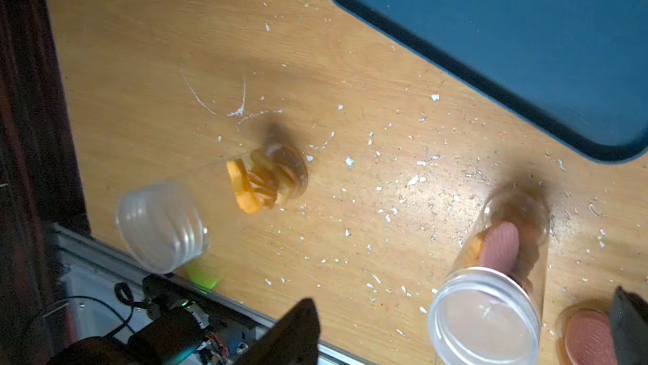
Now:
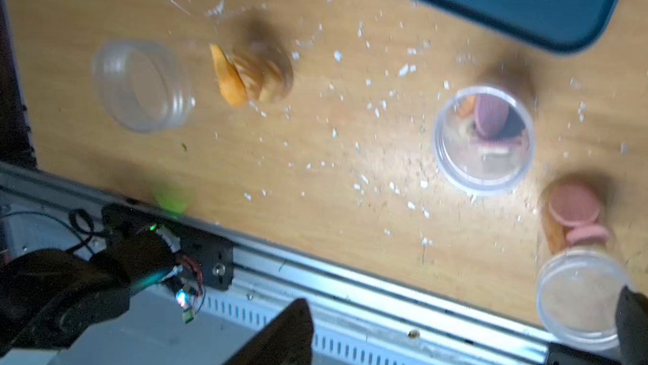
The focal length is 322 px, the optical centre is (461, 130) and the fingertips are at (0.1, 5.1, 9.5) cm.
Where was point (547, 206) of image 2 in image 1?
[563, 341]
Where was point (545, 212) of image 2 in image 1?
[561, 349]
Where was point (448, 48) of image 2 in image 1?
[458, 163]
